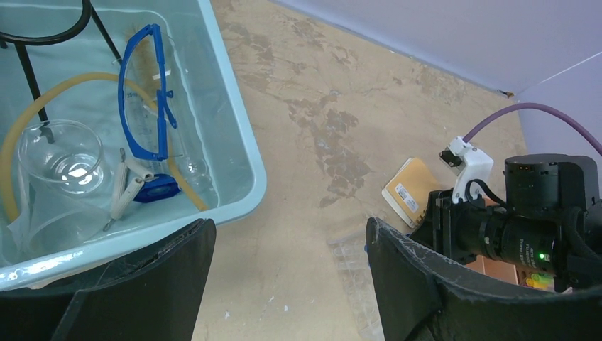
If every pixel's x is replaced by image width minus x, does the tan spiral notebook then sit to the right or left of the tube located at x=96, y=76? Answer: Left.
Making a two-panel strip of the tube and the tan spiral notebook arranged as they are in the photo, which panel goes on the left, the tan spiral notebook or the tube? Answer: The tube.
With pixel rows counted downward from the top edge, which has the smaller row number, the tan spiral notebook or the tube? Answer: The tube.
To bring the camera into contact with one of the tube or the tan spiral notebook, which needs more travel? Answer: The tan spiral notebook.
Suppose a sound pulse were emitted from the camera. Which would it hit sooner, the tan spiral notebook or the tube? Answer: The tube.
